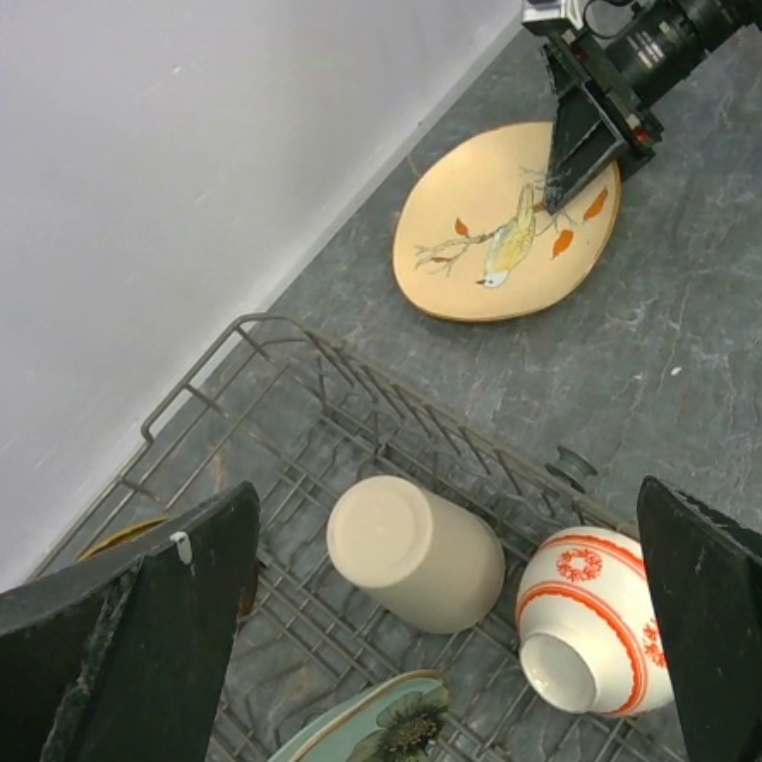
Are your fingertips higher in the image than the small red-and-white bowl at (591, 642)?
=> Yes.
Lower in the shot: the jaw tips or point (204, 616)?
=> In the shot, point (204, 616) appears lower than the jaw tips.
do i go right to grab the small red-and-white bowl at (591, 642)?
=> yes
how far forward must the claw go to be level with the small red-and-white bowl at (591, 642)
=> Around 4.8 cm to go.
